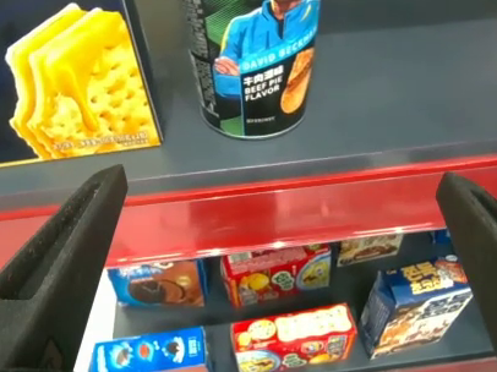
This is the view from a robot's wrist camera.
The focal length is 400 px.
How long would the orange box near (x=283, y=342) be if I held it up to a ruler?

about 143 mm

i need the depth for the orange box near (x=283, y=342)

about 460 mm

